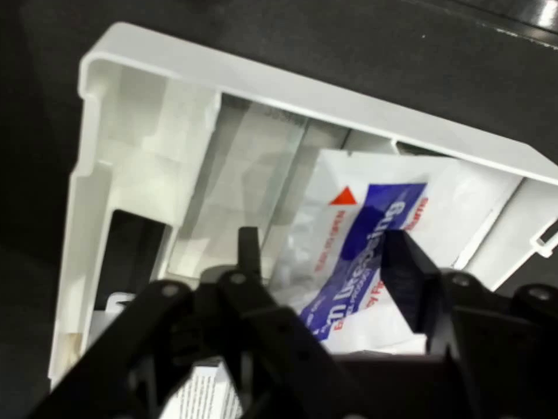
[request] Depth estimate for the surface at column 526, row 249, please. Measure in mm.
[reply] ~203 mm
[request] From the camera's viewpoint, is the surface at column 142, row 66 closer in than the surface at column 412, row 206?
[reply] yes
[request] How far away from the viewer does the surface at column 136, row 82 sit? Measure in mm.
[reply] ~151 mm
